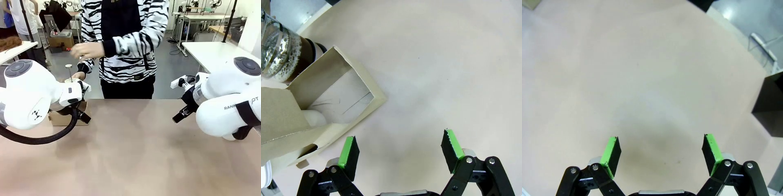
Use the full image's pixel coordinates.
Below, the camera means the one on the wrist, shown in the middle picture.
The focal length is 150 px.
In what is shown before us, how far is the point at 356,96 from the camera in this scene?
25.0 centimetres

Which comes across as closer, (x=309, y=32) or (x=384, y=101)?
(x=384, y=101)

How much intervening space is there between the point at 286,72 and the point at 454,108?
0.27 metres

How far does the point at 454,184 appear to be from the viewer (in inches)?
2.65

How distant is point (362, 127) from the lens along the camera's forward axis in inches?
9.67

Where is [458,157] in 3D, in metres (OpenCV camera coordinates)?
(0.048, 0.041, 0.094)

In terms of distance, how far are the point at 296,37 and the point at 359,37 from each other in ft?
0.39

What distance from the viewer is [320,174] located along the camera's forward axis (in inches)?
3.42

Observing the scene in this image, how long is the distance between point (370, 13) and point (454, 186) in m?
0.30

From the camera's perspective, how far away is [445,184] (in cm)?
21.9

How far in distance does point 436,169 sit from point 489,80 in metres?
0.18

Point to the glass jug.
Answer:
(277, 48)

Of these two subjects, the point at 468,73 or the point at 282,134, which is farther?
the point at 468,73

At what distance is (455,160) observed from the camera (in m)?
0.10

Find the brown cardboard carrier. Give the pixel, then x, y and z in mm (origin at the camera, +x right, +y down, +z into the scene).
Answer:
[322,103], at (-129, 7, 259)

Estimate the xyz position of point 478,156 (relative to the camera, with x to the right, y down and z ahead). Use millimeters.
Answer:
(152, 97, 213)

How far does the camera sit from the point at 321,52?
0.25m

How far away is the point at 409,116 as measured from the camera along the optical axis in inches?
9.27
